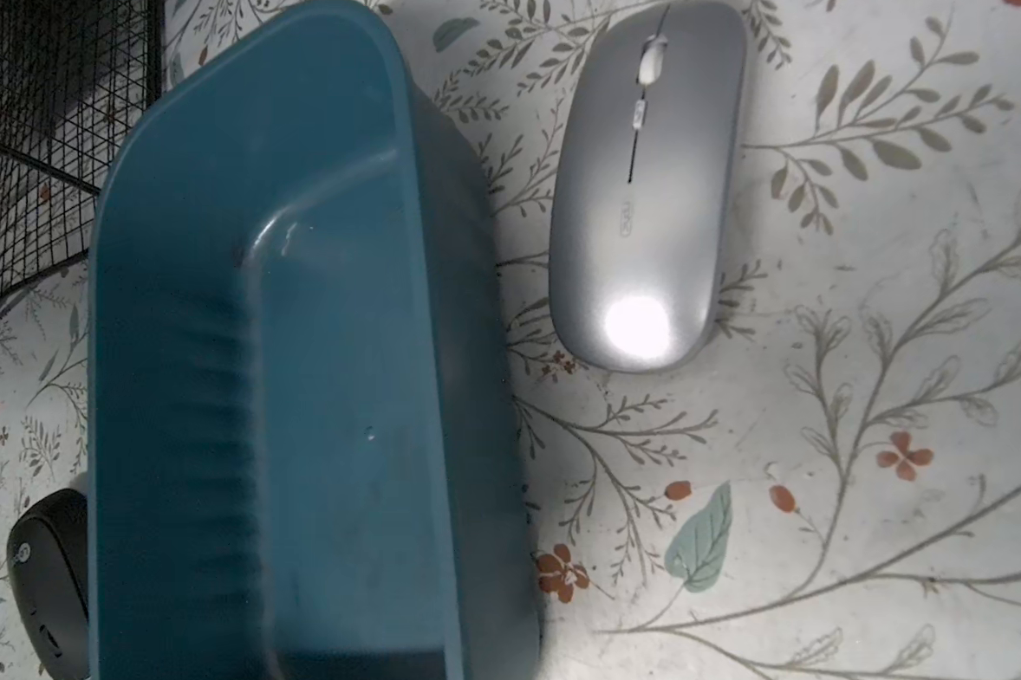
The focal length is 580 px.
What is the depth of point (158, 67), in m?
0.342
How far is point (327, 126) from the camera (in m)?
0.238
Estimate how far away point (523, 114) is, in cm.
22.7
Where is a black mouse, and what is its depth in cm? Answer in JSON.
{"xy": [48, 535], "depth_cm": 30.9}
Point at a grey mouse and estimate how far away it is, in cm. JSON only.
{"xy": [648, 149], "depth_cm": 17.8}
